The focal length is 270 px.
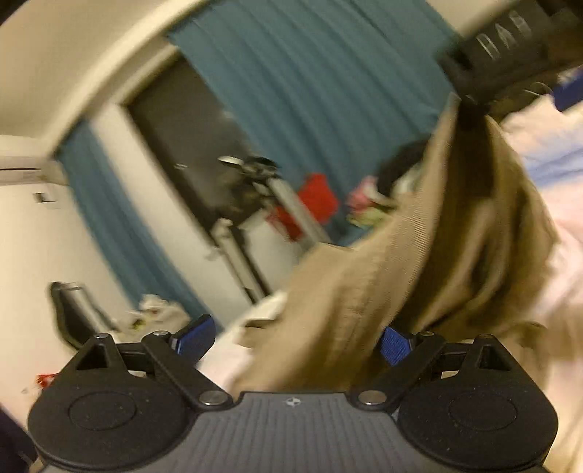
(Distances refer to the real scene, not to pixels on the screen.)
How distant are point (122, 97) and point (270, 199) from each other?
5.562 ft

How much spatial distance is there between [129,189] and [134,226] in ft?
1.002

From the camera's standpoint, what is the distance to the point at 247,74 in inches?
56.26

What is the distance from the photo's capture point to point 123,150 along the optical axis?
1673 millimetres

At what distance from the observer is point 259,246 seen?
171.9 cm

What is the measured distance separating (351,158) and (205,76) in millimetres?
1083

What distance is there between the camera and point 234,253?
47.53 inches

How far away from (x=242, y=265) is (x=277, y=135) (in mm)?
814

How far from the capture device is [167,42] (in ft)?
4.759

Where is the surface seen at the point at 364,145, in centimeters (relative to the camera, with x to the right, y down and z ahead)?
(40.8, -63.0, 150.2)

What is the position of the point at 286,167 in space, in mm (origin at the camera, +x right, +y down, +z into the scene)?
(-58, -487, 1543)

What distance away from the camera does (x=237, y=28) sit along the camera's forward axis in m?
1.359

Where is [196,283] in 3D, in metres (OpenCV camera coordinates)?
(-0.698, 0.229, 1.830)

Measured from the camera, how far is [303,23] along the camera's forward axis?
4.356 feet

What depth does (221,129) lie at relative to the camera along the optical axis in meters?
1.732

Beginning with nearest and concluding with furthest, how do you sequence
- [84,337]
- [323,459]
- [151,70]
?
[323,459] → [84,337] → [151,70]

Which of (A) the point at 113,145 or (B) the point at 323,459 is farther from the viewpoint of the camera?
(A) the point at 113,145

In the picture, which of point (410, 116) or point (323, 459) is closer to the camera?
point (323, 459)

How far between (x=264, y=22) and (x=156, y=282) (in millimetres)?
1958

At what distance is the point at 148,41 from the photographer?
134.3 centimetres

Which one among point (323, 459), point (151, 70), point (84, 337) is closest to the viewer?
point (323, 459)

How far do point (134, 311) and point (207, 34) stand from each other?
1.997 metres

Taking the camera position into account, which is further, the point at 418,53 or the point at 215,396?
the point at 418,53
